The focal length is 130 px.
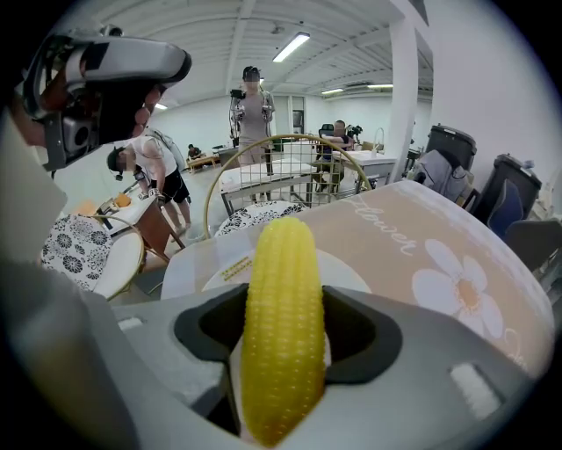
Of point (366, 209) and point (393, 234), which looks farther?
point (366, 209)

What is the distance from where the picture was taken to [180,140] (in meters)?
3.908

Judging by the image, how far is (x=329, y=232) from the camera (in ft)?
0.570

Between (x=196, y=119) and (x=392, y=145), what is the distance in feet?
19.846

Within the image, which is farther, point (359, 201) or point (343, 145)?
point (343, 145)

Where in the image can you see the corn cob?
(282, 334)

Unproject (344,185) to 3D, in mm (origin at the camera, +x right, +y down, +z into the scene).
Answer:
(1195, -675, 2434)

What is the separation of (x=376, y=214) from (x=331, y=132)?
394.3 cm

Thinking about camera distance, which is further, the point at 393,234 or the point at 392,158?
the point at 392,158

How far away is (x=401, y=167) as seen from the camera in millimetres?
1300

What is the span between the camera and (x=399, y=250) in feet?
0.448

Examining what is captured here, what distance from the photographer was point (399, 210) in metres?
0.204

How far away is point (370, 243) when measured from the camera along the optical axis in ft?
0.501

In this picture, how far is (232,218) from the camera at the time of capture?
0.443 metres

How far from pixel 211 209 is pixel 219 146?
13.456 feet

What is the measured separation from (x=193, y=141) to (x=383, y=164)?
607.5cm

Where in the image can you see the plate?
(345, 274)

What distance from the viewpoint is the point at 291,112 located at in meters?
4.588

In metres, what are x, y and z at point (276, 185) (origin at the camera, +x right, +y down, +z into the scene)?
(-0.057, -0.247, 0.910)
